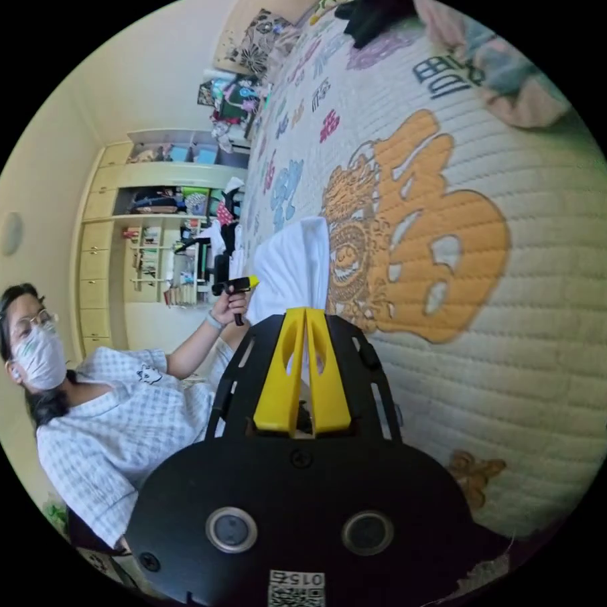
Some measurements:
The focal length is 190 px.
distance from the spot at pixel column 388, row 155 to the spot at pixel column 382, row 448?
[a] 0.189 meters [b] 0.615 meters [c] 0.341 meters
a
distance from the spot at pixel column 255, row 465 to the spot at pixel column 155, row 299?
[a] 3.579 meters [b] 7.709 meters [c] 16.604 meters
a
distance from the spot at pixel column 454, row 387 to the spot at pixel column 241, row 157?
[a] 3.633 meters [b] 7.580 meters
a
